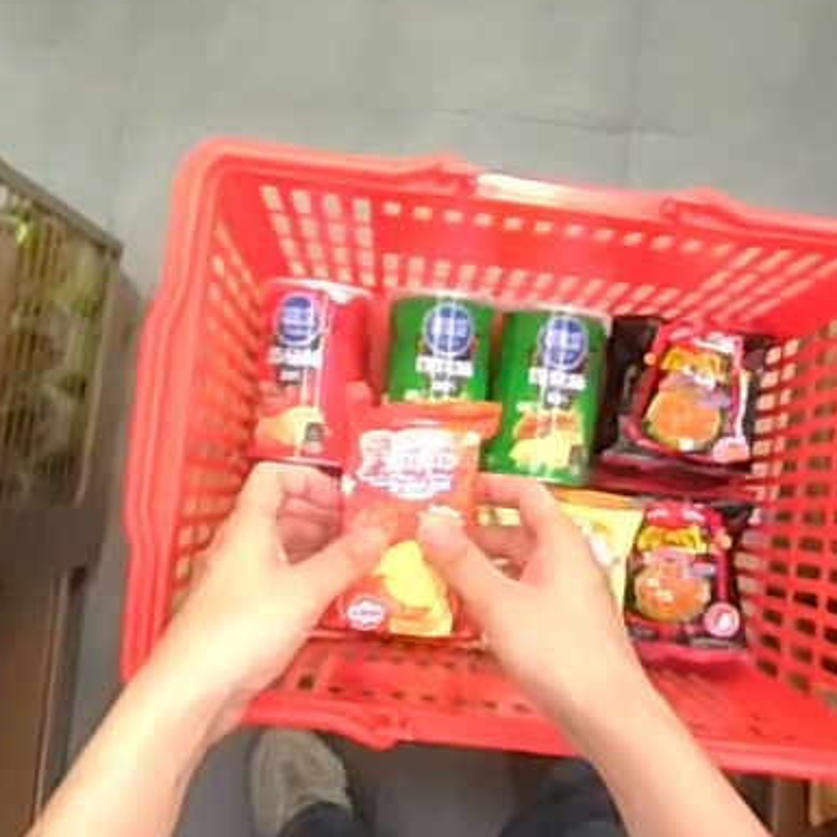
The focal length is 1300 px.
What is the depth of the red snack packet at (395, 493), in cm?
63.0
